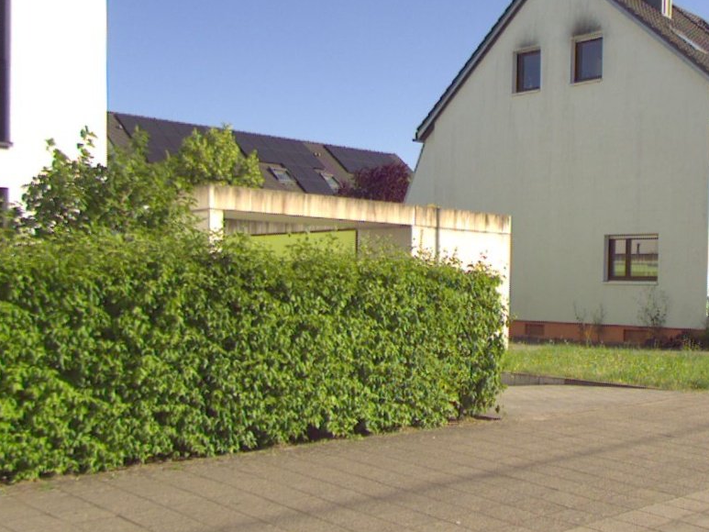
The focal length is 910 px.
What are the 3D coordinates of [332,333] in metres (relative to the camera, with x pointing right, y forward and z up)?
(-0.18, 7.81, -0.56)

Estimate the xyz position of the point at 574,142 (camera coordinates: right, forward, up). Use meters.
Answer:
(6.28, 25.61, 3.36)

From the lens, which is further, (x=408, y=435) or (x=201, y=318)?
(x=408, y=435)

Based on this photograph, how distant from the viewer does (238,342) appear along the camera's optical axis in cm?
722

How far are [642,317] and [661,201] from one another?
119 inches

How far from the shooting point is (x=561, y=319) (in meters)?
25.9

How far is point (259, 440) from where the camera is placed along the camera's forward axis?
779cm

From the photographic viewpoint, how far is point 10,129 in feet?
38.8

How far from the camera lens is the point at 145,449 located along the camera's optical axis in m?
6.79

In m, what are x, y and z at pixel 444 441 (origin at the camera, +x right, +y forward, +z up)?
(0.76, 7.57, -1.42)

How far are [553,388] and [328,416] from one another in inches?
198

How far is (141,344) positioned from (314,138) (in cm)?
5658

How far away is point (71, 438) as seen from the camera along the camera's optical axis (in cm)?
648

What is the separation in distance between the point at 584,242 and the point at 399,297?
1808 cm

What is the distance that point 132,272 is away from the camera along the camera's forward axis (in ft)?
21.9

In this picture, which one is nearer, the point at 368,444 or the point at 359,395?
the point at 368,444

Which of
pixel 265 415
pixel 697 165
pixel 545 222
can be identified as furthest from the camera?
pixel 545 222

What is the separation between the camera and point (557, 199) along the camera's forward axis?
26037mm

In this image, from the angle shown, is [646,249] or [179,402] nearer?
[179,402]

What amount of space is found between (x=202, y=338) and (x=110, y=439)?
3.17 feet

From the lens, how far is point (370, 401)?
8105mm

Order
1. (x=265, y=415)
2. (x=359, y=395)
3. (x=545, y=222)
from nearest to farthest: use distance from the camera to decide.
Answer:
(x=265, y=415) → (x=359, y=395) → (x=545, y=222)

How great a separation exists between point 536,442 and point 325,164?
52464 millimetres
